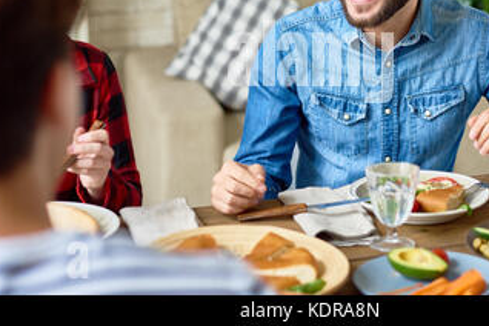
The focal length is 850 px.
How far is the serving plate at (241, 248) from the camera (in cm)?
136.6
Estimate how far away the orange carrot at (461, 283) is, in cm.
119.9
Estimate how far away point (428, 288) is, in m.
1.206
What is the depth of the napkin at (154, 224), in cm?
150.3
